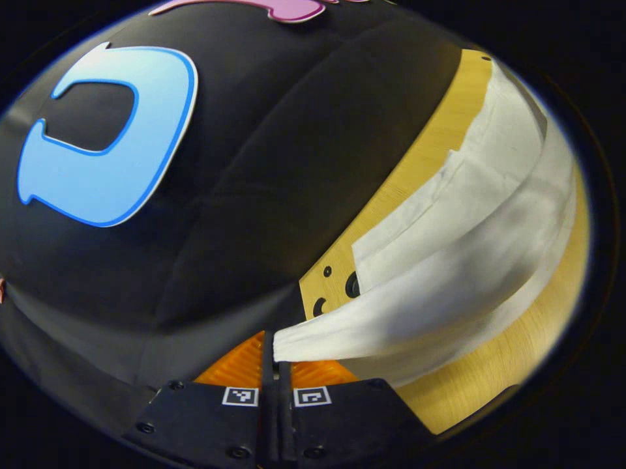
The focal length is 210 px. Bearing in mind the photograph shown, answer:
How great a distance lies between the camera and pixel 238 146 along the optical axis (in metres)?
0.203

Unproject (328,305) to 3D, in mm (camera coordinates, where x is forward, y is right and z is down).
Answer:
(370, 33, 151)

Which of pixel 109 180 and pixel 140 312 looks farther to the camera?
pixel 140 312

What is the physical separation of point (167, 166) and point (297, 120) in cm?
15.6

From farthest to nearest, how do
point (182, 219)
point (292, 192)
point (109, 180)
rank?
point (292, 192)
point (182, 219)
point (109, 180)

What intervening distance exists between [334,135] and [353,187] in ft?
0.349

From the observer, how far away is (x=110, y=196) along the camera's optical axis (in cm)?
15.5

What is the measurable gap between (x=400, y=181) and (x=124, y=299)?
581mm

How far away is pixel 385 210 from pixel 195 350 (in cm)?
51.6

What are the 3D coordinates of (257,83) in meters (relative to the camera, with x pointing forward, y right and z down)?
(0.161, -0.049, -0.183)

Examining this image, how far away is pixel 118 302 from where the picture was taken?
0.820 ft

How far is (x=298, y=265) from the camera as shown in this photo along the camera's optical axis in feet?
1.313

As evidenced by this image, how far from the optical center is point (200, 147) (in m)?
0.184

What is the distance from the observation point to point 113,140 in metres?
0.123

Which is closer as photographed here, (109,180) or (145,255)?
(109,180)

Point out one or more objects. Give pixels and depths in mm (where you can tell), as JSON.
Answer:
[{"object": "black booth wall", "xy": [225, 195], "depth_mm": 236}, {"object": "light wooden table", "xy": [518, 352]}]

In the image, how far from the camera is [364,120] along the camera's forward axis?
0.792 ft

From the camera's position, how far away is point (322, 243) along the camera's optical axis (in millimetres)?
386
